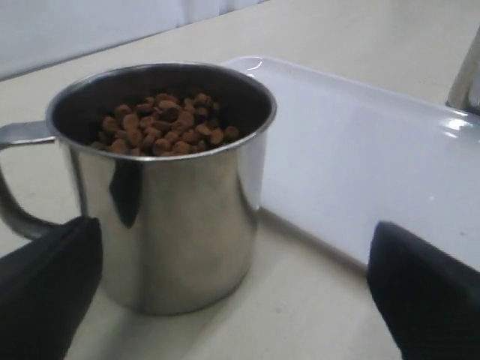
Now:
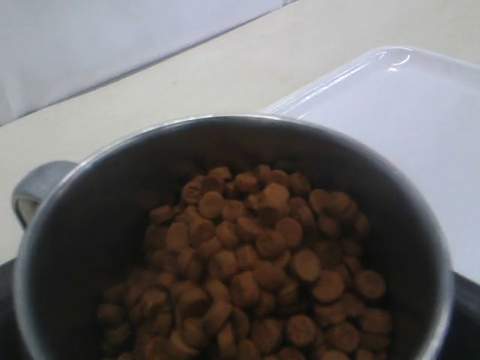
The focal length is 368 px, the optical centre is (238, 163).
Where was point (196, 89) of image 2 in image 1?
hidden
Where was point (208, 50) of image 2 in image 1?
[103, 54]
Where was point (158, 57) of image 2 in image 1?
[54, 57]
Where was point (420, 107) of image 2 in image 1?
hidden
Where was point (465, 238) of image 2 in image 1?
[279, 170]
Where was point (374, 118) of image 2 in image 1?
hidden
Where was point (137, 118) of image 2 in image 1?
[26, 102]
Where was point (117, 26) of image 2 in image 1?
[11, 25]
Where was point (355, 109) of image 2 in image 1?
hidden
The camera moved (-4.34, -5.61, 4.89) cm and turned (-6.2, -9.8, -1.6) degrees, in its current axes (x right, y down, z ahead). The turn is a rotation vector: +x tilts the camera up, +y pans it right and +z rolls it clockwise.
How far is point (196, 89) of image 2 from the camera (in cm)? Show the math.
In image 1: hidden, so can't triangulate
Depth ≈ 30.9 cm
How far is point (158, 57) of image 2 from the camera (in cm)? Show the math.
In image 1: (54, 57)
Lens distortion: small
Corrected for the turn = (54, 57) rotated by (6.2, 9.8, 1.6) degrees = (125, 17)
Parallax in y = 17 − 57 = -40 px
Pixels from centre = 17 − 163 = -146 px
Depth = (focal length × move down − pixels from centre × move ahead) / parallax = (368 × (-5.61) − (-146) × 4.89) / (-40) = (-2064.48 − (-713.94)) / (-40) = -1350.54 / (-40) = 33.8 cm
